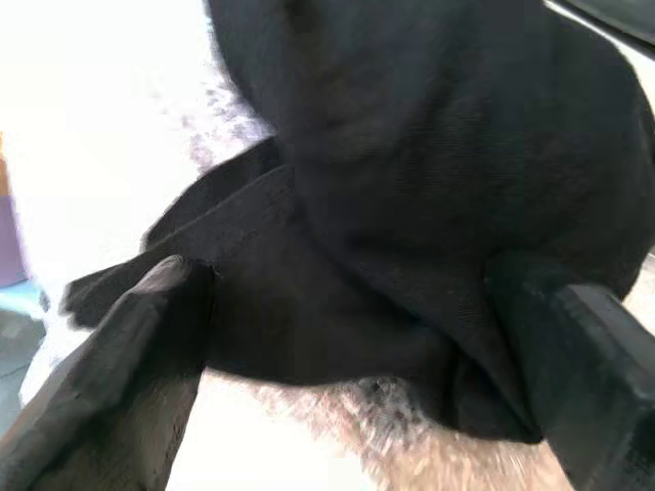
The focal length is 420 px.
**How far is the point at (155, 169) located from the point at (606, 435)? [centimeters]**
About 14.5 centimeters apart.

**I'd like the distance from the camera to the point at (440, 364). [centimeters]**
Looks like 9.0 centimeters.

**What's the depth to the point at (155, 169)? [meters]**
I'd estimate 0.150 meters.

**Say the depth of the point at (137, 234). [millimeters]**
Maybe 144 millimeters.

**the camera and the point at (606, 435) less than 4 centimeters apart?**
No.

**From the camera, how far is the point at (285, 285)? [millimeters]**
Somewhere near 100 millimeters.

